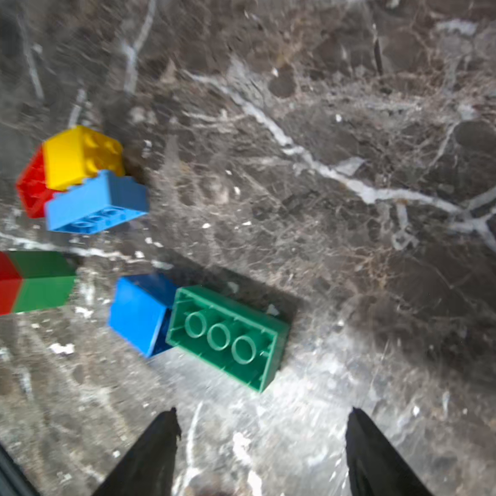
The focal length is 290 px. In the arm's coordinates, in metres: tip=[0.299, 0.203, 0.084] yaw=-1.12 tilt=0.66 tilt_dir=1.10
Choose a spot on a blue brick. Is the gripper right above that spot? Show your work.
Blue brick: pixel (108, 200)
Spot straight below the gripper: (310, 365)
Offset right in the image ≈ -0.116 m
Offset up in the image ≈ 0.089 m
Image right, in the arm's axes = (cos(yaw), sin(yaw)) = (cos(-1.12), sin(-1.12)) = (0.436, -0.900)
Image up, in the arm's axes = (-sin(yaw), cos(yaw)) = (0.900, 0.436)
Move = offset right × image right + offset up × image up = -0.116 × (0.436, -0.900) + 0.089 × (0.900, 0.436) = (0.030, 0.143) m
Goal = tip + move = (0.299, 0.203) + (0.030, 0.143) = (0.329, 0.346) m
Length of the move = √(0.030² + 0.143²) = 0.146 m
Lined up (within 0.02 m)? 0.146 ≥ 0.02, so no
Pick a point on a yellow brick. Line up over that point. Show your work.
Yellow brick: pixel (80, 152)
Spot straight below the gripper: (310, 365)
Offset right in the image ≈ -0.141 m
Offset up in the image ≈ 0.120 m
Image right, in the arm's axes = (cos(yaw), sin(yaw)) = (cos(-1.12), sin(-1.12)) = (0.436, -0.900)
Image up, in the arm's axes = (-sin(yaw), cos(yaw)) = (0.900, 0.436)
Move = offset right × image right + offset up × image up = -0.141 × (0.436, -0.900) + 0.120 × (0.900, 0.436) = (0.047, 0.179) m
Goal = tip + move = (0.299, 0.203) + (0.047, 0.179) = (0.346, 0.382) m
Length of the move = √(0.047² + 0.179²) = 0.185 m
Lined up before the move (within 0.02 m)? 0.185 ≥ 0.02, so no
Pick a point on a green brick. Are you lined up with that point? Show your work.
Green brick: pixel (46, 271)
Spot straight below the gripper: (310, 365)
Offset right in the image ≈ -0.202 m
Offset up in the image ≈ 0.049 m
Image right, in the arm's axes = (cos(yaw), sin(yaw)) = (cos(-1.12), sin(-1.12)) = (0.436, -0.900)
Image up, in the arm's axes = (-sin(yaw), cos(yaw)) = (0.900, 0.436)
Move = offset right × image right + offset up × image up = -0.202 × (0.436, -0.900) + 0.049 × (0.900, 0.436) = (-0.044, 0.203) m
Goal = tip + move = (0.299, 0.203) + (-0.044, 0.203) = (0.255, 0.406) m
Length of the move = √((-0.044)² + 0.203²) = 0.208 m
Lined up (within 0.02 m)? 0.208 ≥ 0.02, so no
